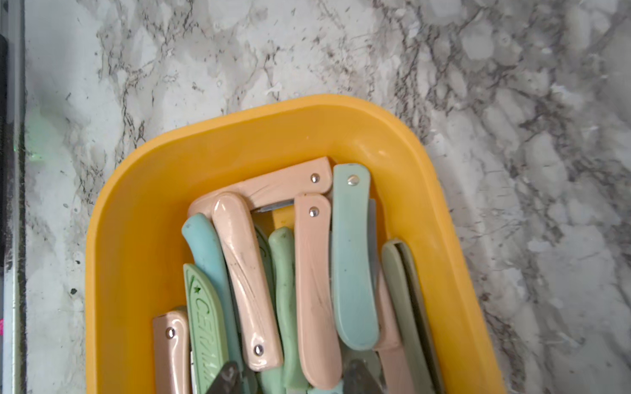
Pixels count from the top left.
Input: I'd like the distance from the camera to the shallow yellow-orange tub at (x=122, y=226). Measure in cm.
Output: 13.8 centimeters or so.
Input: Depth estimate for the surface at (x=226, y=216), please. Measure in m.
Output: I'd say 0.161 meters.
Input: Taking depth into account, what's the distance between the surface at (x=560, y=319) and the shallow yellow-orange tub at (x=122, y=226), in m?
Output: ~0.248 meters
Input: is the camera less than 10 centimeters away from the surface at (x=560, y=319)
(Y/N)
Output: N.
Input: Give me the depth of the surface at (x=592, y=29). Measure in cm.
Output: I'd say 22.4 centimeters.
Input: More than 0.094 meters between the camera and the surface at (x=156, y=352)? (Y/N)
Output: Y.
